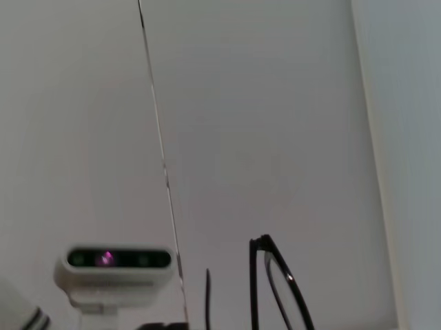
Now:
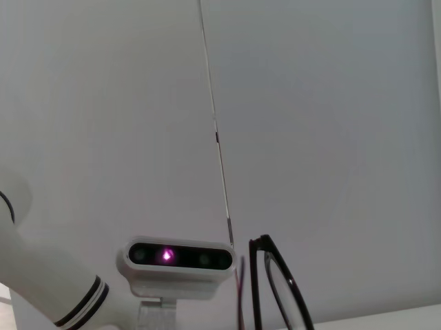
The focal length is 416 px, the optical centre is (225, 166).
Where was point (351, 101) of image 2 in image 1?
[291, 136]
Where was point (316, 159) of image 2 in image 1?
[261, 191]
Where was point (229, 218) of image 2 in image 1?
[177, 251]
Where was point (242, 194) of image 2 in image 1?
[190, 226]
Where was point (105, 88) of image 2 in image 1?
[51, 122]
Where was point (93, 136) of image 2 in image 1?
[36, 170]
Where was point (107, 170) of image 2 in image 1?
[51, 205]
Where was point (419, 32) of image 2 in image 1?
[350, 75]
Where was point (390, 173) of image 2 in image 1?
[330, 204]
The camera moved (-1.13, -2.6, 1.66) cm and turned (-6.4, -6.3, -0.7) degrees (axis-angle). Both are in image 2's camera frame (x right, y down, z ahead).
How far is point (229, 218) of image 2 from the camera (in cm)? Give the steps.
Same point in image 1: (177, 251)
Lens distortion: small
With the camera's turn undone = (177, 251) rotated by (6.4, 6.3, 0.7) degrees = (223, 203)
Parallax in y = 203 - 218 = -15 px
Pixels from centre = 203 - 166 = 37 px
Depth = (focal length * move down - pixels from centre * move ahead) / parallax = (416 * (-2.6) - 37 * 1.66) / (-15) = (-1081.6 - 61.42) / (-15) = -1143.02 / (-15) = 76.2 cm
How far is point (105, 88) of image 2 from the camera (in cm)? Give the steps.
Same point in image 1: (51, 122)
Lens distortion: small
With the camera's turn undone = (51, 122) rotated by (6.4, 6.3, 0.7) degrees = (101, 75)
Parallax in y = 75 - 88 = -13 px
Pixels from centre = 75 - 166 = -91 px
Depth = (focal length * move down - pixels from centre * move ahead) / parallax = (416 * (-2.6) - (-91) * 1.66) / (-13) = (-1081.6 - (-151.06)) / (-13) = -930.54 / (-13) = 71.6 cm
